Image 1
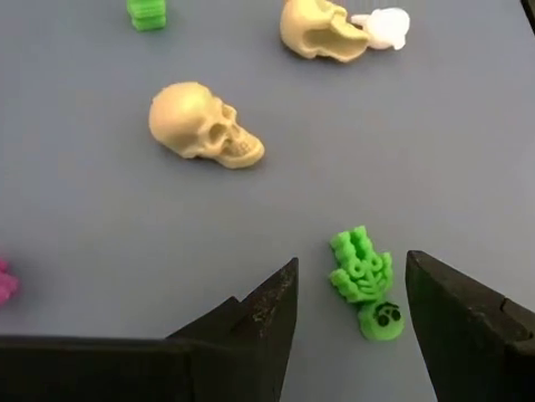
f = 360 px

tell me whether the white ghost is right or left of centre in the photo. right
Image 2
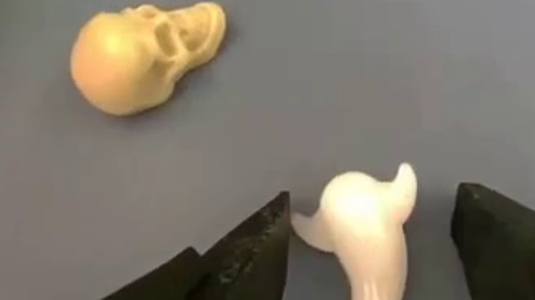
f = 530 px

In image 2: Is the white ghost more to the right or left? right
